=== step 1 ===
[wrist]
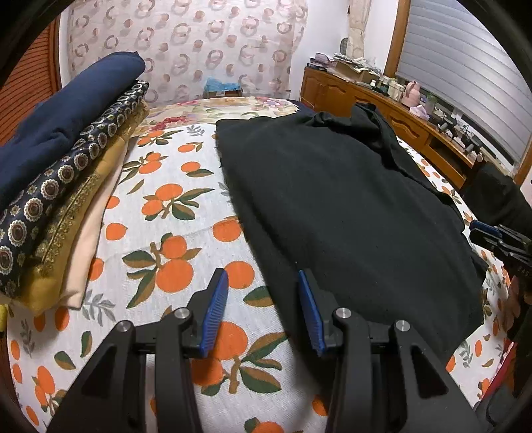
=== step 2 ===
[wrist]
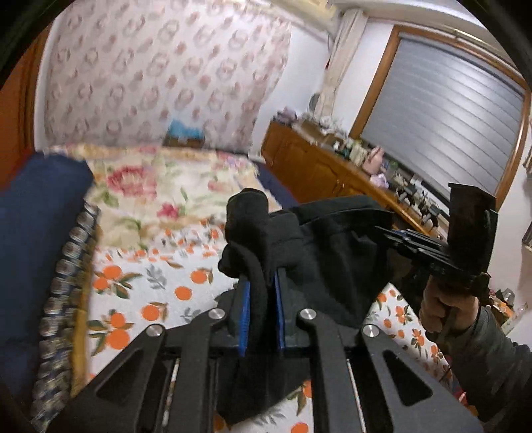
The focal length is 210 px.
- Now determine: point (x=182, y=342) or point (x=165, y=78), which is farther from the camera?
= point (x=165, y=78)
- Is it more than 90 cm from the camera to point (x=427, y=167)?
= yep
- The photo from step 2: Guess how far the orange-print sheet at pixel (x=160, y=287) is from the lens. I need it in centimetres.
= 22.5
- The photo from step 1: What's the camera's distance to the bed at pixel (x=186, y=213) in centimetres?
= 16.0
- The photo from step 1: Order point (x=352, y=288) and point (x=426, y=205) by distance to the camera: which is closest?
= point (x=352, y=288)
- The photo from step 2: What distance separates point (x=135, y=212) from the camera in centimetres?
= 65.3
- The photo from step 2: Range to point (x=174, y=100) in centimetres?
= 145.5
